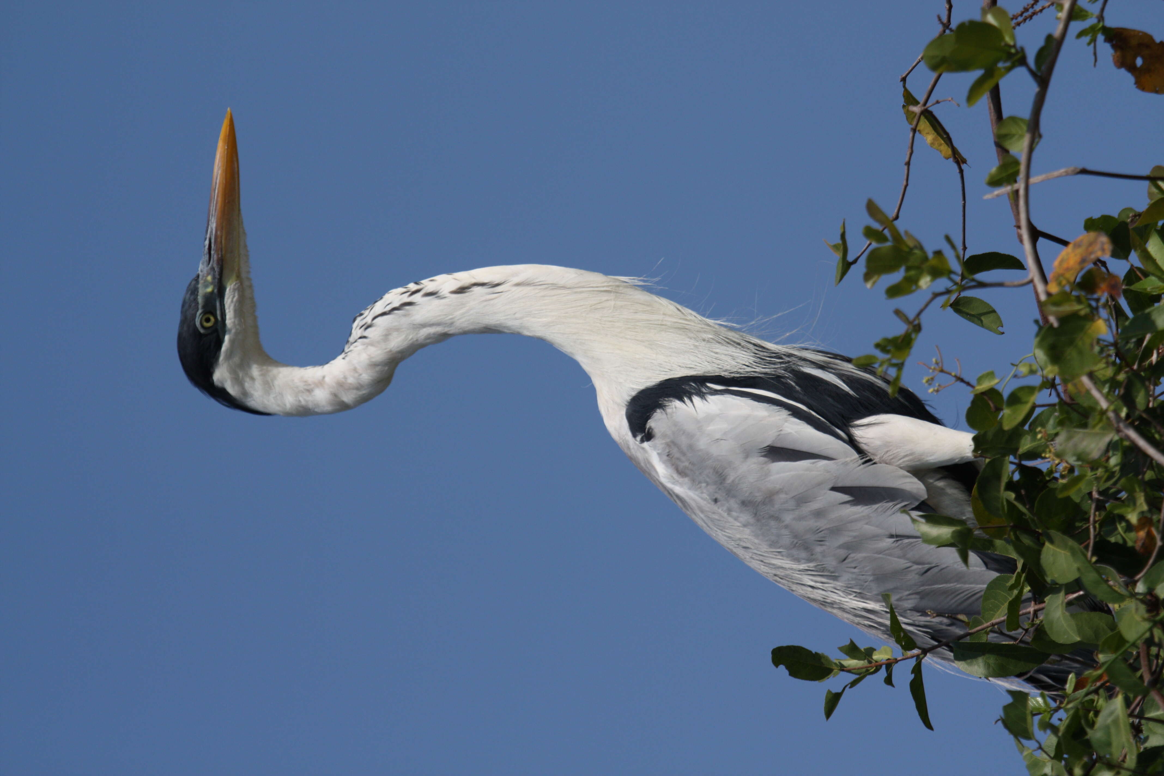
When you look at this picture and think about how far things are from the camera, which would you say is nearer, the point at (x=539, y=290) or the point at (x=1125, y=461)?
[A] the point at (x=1125, y=461) [B] the point at (x=539, y=290)
[A] the point at (x=1125, y=461)
how far away is the heron at (x=667, y=411) from the camera in this shot
[A] 496.0 centimetres [B] 303.6 centimetres [C] 113.8 centimetres [D] 185.8 centimetres
[C] 113.8 centimetres
i need the depth for the point at (x=520, y=313)
[A] 28.6 centimetres [B] 58.5 centimetres [C] 119.7 centimetres [D] 245.1 centimetres
[C] 119.7 centimetres
depth of the point at (x=656, y=404)
[A] 115.0 centimetres [B] 367.1 centimetres [C] 64.4 centimetres [D] 205.5 centimetres
[A] 115.0 centimetres
